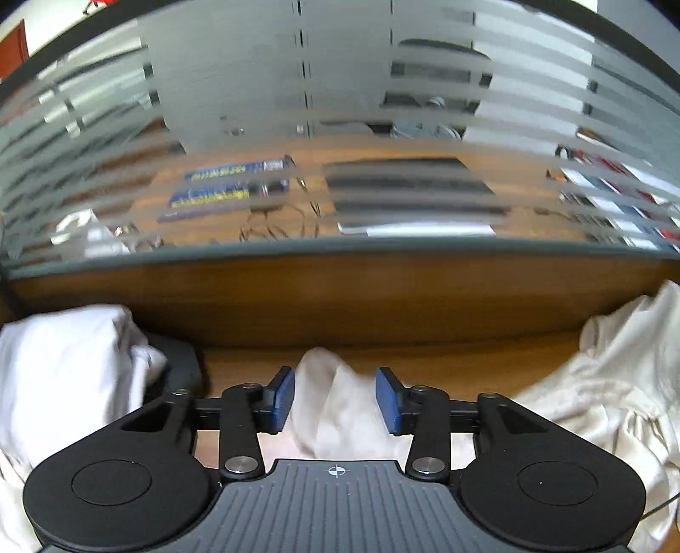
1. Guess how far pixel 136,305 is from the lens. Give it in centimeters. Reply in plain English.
From where the picture was taken, pixel 136,305 is about 27.7 centimeters away.
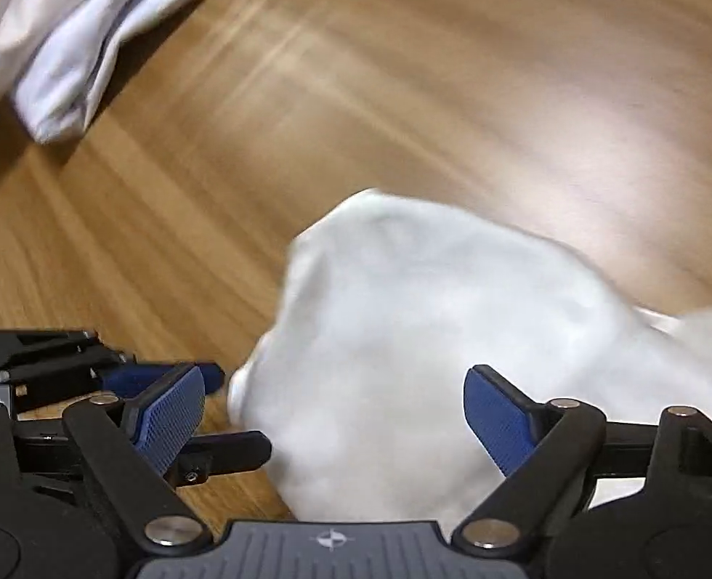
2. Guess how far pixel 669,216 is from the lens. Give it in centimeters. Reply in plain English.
From where the picture was taken, pixel 669,216 is about 23.7 centimeters away.
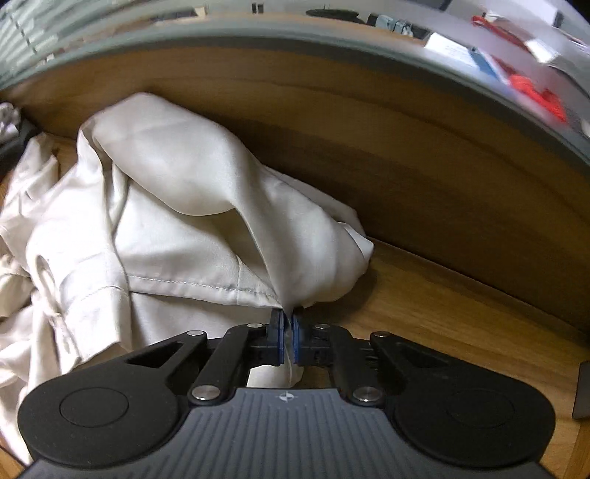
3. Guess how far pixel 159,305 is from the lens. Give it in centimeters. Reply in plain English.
From where the picture was taken, pixel 159,305 is about 14.2 centimeters away.
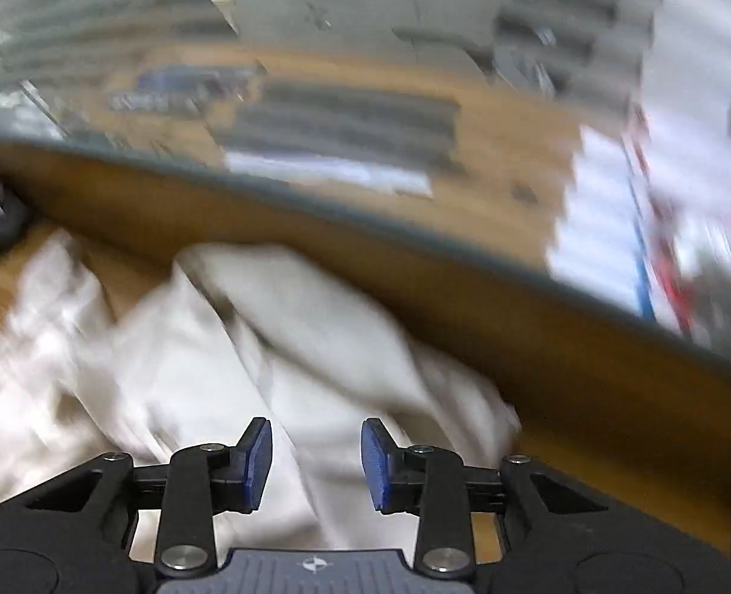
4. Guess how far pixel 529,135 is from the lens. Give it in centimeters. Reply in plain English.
From where the picture was taken, pixel 529,135 is about 21.7 centimeters away.
